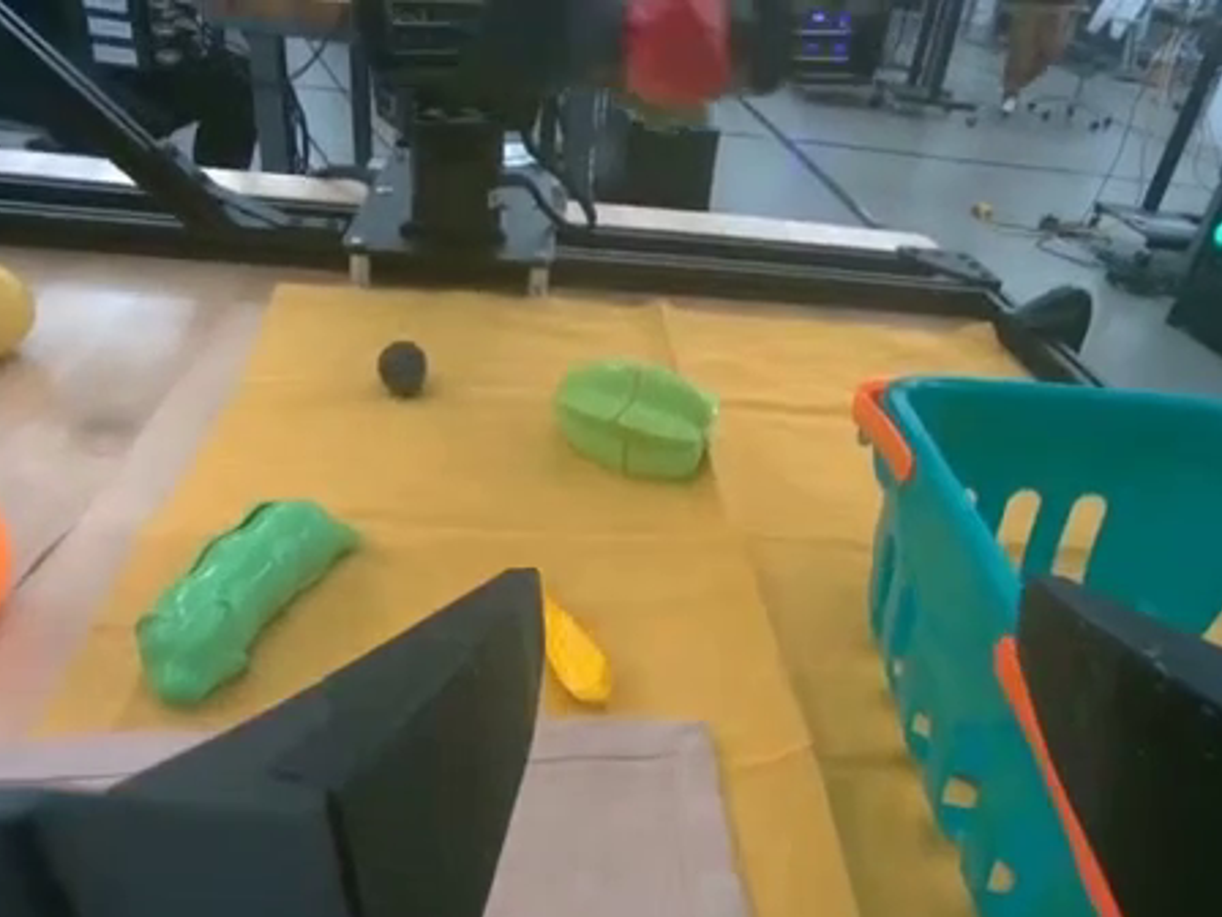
Q: If you crop this photo a little at a time from the top edge, which of the small black ball at column 405, row 358 or the bumpy green vegetable at column 265, row 560 gets cut off first?
a) the small black ball b) the bumpy green vegetable
A: a
Q: If the two vertical halves of the frame changed places, would the small black ball at column 405, row 358 be found to the right of the centre line?
a) no b) yes
A: b
Q: After mirroring the image top-to-bottom, which would appear higher, the bumpy green vegetable at column 265, row 560 or the small black ball at column 405, row 358?
a) the bumpy green vegetable b) the small black ball
A: a
Q: Suppose the right side of the image were blacked out. Would the bumpy green vegetable at column 265, row 560 be hidden?
a) no b) yes
A: a
